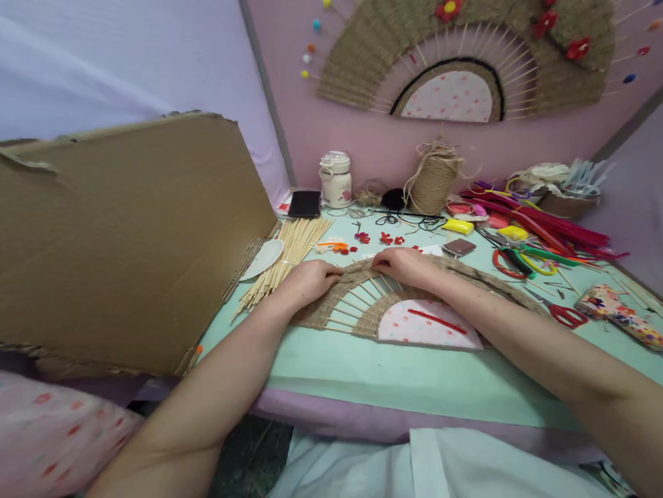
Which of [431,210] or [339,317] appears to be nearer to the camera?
[339,317]

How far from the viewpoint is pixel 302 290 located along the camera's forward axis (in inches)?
12.10

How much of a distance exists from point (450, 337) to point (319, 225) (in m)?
0.410

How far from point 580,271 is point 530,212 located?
193mm

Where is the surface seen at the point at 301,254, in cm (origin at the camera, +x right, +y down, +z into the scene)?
(-6.1, 1.5, 47.3)

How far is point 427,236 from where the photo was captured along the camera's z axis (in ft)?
1.621

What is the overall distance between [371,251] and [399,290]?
13.8cm

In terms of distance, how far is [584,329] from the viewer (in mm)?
294

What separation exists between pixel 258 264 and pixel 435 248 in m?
0.371

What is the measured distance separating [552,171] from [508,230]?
0.190 metres

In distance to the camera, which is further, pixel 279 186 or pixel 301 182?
pixel 301 182

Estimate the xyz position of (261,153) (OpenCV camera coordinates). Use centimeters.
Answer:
(-15.5, -28.8, 51.5)

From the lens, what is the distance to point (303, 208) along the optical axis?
807 millimetres

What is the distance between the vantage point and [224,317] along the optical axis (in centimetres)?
36.5

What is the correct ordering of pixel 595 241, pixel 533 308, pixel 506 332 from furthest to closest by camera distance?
pixel 595 241 > pixel 533 308 > pixel 506 332

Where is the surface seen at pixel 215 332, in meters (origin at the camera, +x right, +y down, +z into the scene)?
(-0.171, 0.166, 0.350)

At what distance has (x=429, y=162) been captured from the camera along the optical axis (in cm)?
46.5

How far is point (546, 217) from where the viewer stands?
441 millimetres

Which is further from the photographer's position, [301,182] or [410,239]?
[301,182]

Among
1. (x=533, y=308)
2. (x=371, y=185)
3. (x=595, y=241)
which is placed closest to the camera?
(x=533, y=308)

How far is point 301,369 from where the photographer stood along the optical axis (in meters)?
0.293

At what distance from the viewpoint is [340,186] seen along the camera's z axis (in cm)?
56.6

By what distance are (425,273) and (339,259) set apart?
19.5 centimetres
